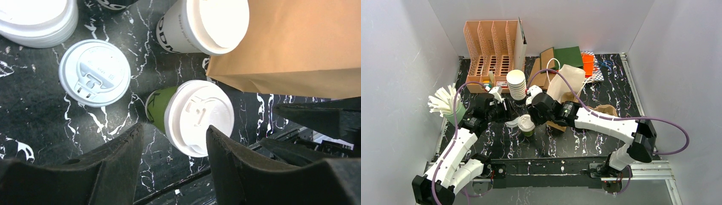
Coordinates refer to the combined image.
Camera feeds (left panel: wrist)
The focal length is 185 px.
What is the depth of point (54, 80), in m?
0.228
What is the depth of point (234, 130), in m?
0.404
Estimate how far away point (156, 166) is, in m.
0.317
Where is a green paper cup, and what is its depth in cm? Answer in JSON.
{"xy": [158, 107], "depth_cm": 24.1}
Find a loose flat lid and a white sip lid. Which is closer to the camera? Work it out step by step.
Loose flat lid: at (94, 73), depth ≈ 23.7 cm
White sip lid: at (199, 117), depth ≈ 20.0 cm
Comparison: 20.0 < 23.7
Answer: white sip lid
